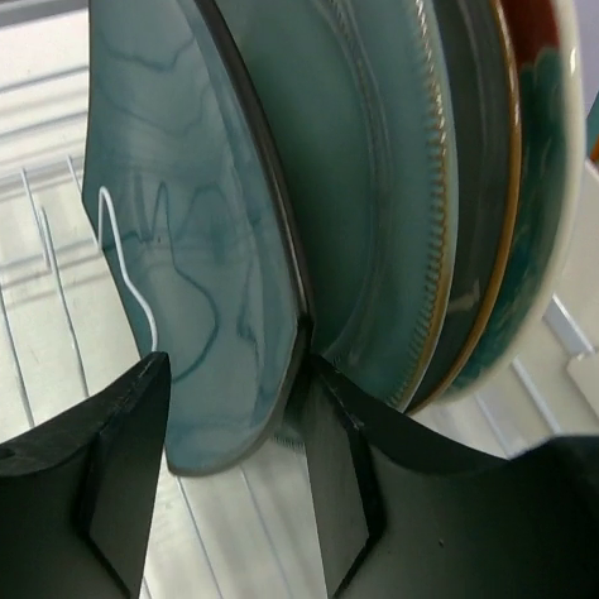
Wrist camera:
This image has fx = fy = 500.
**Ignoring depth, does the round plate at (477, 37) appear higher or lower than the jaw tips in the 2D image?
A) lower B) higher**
B

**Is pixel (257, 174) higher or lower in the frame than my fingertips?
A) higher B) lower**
A

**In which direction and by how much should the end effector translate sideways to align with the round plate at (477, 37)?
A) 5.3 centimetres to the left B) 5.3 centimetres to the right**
B

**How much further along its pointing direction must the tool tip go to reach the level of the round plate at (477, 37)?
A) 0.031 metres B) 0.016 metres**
A

